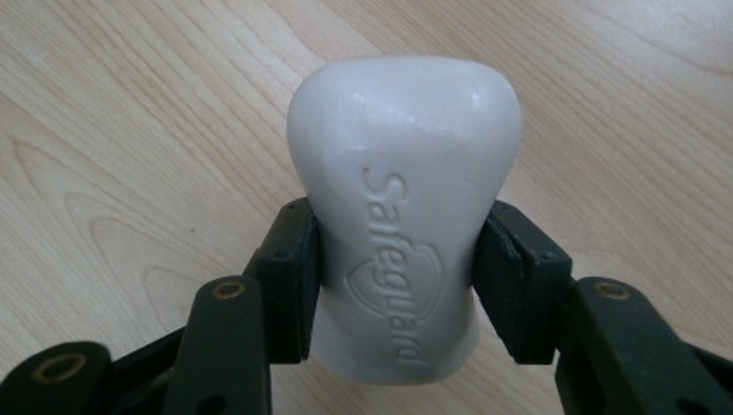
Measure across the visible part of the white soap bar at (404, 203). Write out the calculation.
Actual size ≈ 7.8 cm
Edges: (404, 57), (404, 383)
Size in the image = 383 − 57 = 326 px
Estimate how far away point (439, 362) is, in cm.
9.5
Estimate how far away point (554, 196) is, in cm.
15.1
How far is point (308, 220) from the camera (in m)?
0.09
